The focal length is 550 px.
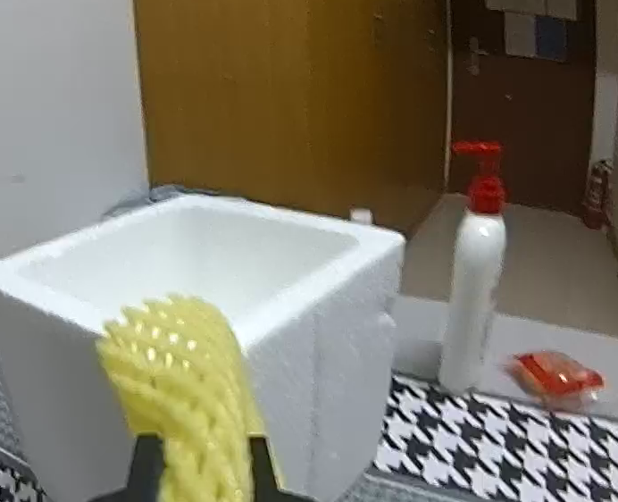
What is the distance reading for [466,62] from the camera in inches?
142.07

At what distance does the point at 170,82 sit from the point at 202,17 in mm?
243

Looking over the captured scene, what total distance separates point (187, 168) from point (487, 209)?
4.732 ft

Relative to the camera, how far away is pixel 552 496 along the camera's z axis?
1.072ft

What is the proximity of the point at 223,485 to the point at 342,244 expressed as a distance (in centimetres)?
23.4

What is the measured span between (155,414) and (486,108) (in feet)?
12.91

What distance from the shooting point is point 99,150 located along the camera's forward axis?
1.55 meters

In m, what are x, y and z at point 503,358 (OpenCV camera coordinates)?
(0.187, 0.096, 0.490)

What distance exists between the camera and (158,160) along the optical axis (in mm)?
1760

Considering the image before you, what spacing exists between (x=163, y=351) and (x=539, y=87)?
391.1 cm

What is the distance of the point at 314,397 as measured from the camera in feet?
0.81

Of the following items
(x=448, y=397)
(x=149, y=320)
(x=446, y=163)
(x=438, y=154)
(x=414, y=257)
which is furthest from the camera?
(x=446, y=163)

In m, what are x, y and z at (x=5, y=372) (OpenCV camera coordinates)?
(-0.167, 0.066, 0.265)

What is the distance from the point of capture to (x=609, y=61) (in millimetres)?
3184

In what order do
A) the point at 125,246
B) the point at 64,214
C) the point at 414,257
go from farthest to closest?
the point at 414,257 > the point at 64,214 > the point at 125,246

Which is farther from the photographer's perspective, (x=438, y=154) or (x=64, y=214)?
(x=438, y=154)

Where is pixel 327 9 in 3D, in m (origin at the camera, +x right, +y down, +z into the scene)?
(0.080, -0.716, 1.520)

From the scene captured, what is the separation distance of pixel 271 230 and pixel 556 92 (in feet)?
12.21

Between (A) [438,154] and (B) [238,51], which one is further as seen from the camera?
(A) [438,154]

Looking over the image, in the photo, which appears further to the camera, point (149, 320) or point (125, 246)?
point (125, 246)

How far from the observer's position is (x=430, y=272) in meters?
2.63

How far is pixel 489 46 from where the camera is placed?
3.51 meters

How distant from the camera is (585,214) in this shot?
344.1cm
